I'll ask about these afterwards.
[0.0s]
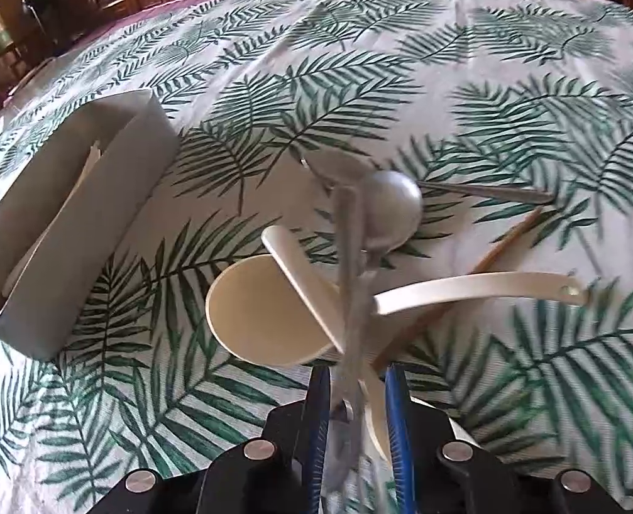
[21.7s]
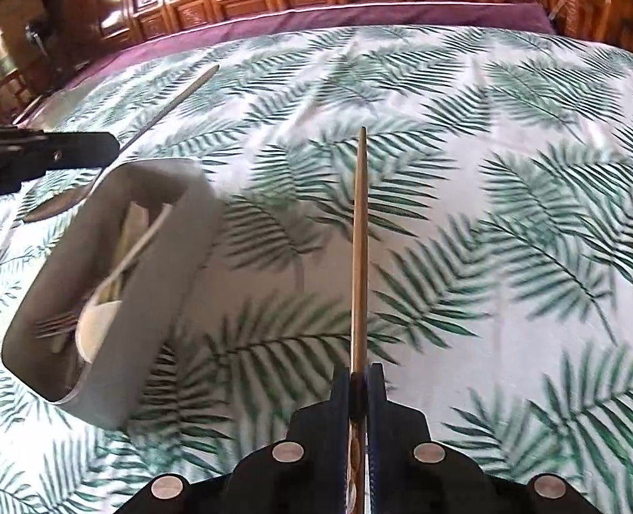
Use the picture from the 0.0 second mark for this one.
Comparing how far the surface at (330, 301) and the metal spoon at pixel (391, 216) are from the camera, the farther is the metal spoon at pixel (391, 216).
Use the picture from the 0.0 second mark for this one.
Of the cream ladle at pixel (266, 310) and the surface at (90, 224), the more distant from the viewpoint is the surface at (90, 224).
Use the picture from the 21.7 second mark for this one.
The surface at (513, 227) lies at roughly 9.9 inches from the camera.
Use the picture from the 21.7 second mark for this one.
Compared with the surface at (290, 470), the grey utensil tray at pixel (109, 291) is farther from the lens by 7.7 inches.
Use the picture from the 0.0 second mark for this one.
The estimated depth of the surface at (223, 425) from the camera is 6.3 inches.
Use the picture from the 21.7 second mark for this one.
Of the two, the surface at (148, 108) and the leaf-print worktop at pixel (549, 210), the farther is the surface at (148, 108).
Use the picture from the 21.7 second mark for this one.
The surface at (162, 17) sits 50.8 inches from the camera.
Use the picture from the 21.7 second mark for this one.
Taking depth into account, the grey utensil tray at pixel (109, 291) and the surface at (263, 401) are 6.0 inches apart.
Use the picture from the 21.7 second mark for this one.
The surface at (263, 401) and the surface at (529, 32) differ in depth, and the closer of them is the surface at (263, 401).
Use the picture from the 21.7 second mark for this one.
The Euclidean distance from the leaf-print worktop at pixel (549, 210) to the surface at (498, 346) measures 4.9 inches.
